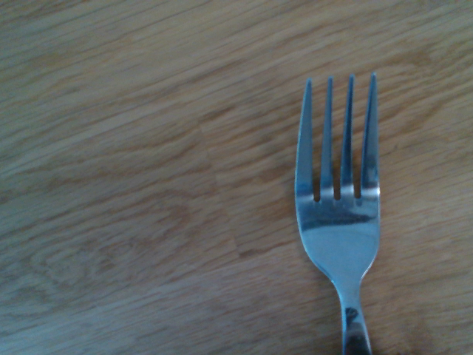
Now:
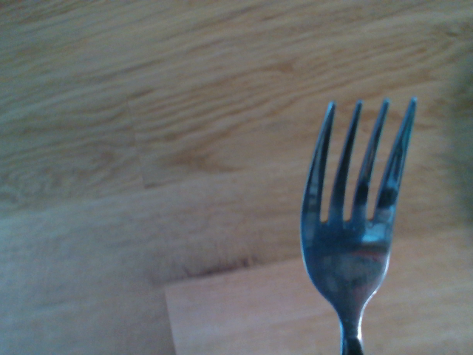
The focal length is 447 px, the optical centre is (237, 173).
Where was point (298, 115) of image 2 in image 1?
[453, 132]
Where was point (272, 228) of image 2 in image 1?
[434, 299]
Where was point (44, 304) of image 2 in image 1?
out of view
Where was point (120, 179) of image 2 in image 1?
[202, 247]
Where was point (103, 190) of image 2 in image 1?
[180, 266]
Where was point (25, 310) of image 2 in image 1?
out of view
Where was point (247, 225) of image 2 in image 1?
[398, 297]
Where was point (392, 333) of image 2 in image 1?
out of view
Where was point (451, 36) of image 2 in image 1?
out of view
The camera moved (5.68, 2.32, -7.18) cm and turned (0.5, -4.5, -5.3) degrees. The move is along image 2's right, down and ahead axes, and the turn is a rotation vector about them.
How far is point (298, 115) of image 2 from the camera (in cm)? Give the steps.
In image 1: (453, 132)
Lens distortion: small
Without the rotation = (453, 132) rotated by (-0.5, 4.5, 5.3) degrees = (501, 157)
Parallax in x = 501 − 298 = 203 px
Pixels from centre = 501 − 237 = 264 px
Depth = (focal length × move right − pixels from centre × move ahead) ÷ parallax = (447 × 5.68 − 264 × (-7.18)) ÷ 203 = (2538.96 − (-1895.52)) ÷ 203 = 4434.48 ÷ 203 = 21.8 cm
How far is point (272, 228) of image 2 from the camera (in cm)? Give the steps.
In image 1: (434, 299)
Lens distortion: small
Without the rotation = (434, 299) rotated by (-0.5, 4.5, 5.3) degrees = (465, 328)
Parallax in x = 465 − 272 = 193 px
Pixels from centre = 465 − 237 = 228 px
Depth = (focal length × move right − pixels from centre × move ahead) ÷ parallax = (447 × 5.68 − 228 × (-7.18)) ÷ 193 = (2538.96 − (-1637.04)) ÷ 193 = 4176 ÷ 193 = 21.6 cm
